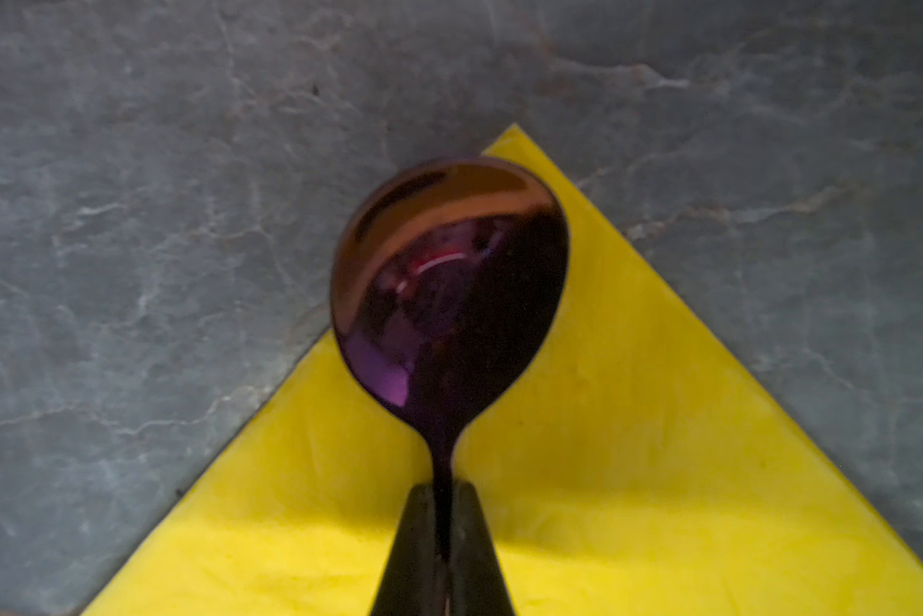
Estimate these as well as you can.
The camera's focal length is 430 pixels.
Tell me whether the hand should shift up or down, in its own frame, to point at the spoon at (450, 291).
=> Go up.
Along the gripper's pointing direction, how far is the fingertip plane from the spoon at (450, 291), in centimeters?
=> Approx. 0.5 centimeters.
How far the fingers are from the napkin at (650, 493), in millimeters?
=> Estimated at 47 millimeters.
